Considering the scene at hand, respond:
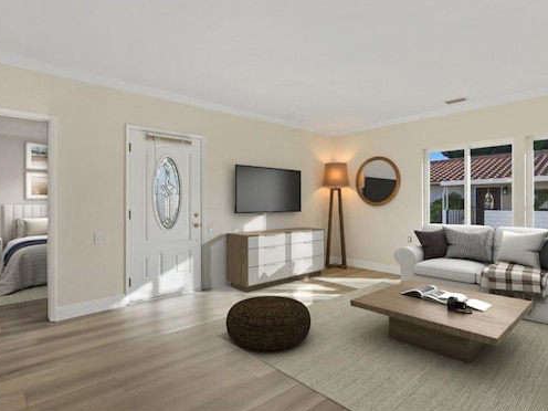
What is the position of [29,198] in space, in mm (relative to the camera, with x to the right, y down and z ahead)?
(-4607, -126, 6512)

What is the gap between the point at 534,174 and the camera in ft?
14.1

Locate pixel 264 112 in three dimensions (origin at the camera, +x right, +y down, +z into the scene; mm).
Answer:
(-137, -1428, 5240)

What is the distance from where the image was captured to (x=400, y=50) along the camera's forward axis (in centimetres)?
315

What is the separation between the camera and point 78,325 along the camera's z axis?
3.37 metres

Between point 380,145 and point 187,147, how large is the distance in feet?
10.7

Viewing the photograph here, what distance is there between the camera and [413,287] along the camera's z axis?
10.9 feet

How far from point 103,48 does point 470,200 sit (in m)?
4.98

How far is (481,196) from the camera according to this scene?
480 centimetres

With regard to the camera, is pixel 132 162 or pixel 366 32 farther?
pixel 132 162

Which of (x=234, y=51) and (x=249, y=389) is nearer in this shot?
(x=249, y=389)

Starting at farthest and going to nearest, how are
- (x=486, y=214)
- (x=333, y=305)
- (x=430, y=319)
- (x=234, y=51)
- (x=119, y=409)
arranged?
(x=486, y=214)
(x=333, y=305)
(x=234, y=51)
(x=430, y=319)
(x=119, y=409)

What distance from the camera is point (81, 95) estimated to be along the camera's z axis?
147 inches

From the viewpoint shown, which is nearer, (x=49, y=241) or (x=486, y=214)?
(x=49, y=241)

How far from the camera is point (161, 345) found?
2877mm

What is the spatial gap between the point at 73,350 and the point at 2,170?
509 cm

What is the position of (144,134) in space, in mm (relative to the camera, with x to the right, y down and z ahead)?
(-1582, -866, 4209)

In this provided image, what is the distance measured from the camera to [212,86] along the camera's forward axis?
13.6 feet

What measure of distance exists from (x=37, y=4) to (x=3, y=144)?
4930mm

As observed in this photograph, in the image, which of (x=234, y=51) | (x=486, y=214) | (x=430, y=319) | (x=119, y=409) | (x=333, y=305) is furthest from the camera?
(x=486, y=214)

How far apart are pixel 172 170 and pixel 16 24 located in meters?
2.07

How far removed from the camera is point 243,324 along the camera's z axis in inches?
107

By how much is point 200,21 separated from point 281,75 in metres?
1.27
